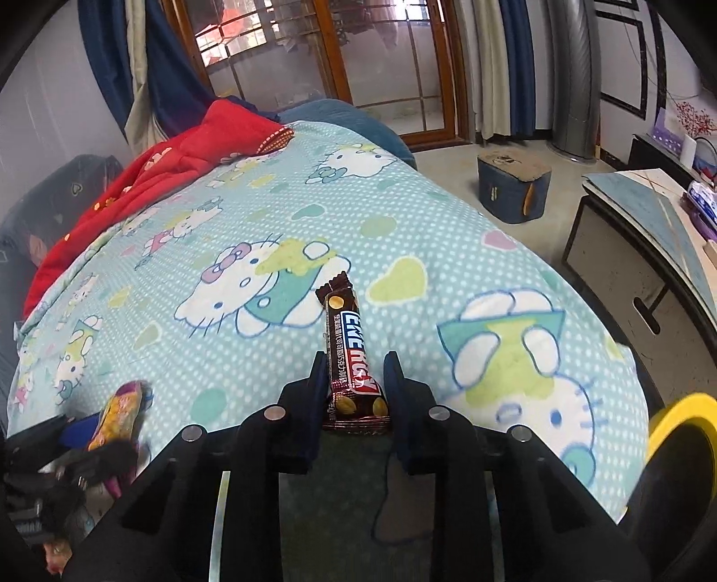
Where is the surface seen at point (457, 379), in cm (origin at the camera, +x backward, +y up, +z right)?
(-10.7, -3.6, 4.3)

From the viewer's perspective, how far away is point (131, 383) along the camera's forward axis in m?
0.127

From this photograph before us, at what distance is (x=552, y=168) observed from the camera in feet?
4.199

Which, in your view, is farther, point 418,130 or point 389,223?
point 418,130

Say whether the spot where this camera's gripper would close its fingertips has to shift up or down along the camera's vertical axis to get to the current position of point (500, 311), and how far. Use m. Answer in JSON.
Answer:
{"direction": "up", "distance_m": 0.028}

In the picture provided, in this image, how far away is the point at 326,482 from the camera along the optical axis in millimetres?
88

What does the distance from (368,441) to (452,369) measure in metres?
0.047

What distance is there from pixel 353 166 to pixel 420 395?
0.242 meters

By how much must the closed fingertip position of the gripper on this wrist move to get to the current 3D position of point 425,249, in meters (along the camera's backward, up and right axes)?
(-0.035, 0.064, 0.041)

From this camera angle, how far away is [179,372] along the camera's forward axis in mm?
137

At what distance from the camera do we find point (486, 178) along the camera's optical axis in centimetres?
98.2

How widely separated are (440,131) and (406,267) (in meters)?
1.991

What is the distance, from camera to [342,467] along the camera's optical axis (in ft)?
0.302

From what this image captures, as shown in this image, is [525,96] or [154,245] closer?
[154,245]

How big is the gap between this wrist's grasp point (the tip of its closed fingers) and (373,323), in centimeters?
2.4

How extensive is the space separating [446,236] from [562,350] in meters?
0.100

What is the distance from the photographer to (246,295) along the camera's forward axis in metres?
0.171

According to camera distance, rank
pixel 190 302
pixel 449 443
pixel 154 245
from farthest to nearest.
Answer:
pixel 154 245 → pixel 190 302 → pixel 449 443

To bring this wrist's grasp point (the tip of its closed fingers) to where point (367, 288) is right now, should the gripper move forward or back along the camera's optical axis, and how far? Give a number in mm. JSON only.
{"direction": "forward", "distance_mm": 24}

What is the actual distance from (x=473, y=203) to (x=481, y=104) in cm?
90.9

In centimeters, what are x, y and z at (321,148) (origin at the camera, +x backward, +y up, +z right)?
(-32.9, 19.5, -4.6)

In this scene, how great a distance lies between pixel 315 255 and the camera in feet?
0.599

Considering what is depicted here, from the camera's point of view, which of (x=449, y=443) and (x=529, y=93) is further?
(x=529, y=93)

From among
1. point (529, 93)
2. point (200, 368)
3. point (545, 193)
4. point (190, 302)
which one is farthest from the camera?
point (529, 93)

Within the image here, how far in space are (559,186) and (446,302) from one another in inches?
63.23

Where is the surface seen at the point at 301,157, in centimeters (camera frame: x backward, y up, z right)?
(-32.6, 18.0, -7.2)

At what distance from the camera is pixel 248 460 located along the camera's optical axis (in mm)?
57
